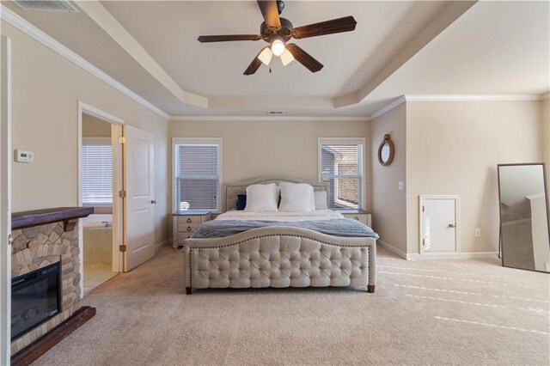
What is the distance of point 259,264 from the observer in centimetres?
278

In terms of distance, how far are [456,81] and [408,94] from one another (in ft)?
2.12

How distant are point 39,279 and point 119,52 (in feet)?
7.17

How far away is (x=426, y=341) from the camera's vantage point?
6.48 feet

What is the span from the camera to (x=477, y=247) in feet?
13.1

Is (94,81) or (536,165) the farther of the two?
(536,165)

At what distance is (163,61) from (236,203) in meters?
2.69

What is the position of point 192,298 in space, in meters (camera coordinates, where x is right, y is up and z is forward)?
(-0.90, -1.26, 2.72)

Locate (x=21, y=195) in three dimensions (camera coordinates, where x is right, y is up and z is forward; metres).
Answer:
(-2.06, -0.10, 2.03)

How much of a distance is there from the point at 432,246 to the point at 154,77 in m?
4.70

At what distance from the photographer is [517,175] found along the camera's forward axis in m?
3.77

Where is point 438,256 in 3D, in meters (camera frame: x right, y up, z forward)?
(2.59, -1.16, 3.95)

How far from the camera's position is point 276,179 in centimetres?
501

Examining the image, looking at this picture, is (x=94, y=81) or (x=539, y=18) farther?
(x=94, y=81)

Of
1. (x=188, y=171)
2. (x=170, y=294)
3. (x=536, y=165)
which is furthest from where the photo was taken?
(x=188, y=171)

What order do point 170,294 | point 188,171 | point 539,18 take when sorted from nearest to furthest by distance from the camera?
point 539,18
point 170,294
point 188,171

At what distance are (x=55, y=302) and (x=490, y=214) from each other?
5.65m

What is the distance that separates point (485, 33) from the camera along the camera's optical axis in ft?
7.34

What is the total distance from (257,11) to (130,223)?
314 centimetres

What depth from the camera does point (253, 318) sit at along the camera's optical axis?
7.60 feet

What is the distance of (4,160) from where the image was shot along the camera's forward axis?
150 cm

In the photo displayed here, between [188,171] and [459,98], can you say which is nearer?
[459,98]

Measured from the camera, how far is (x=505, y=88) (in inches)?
144
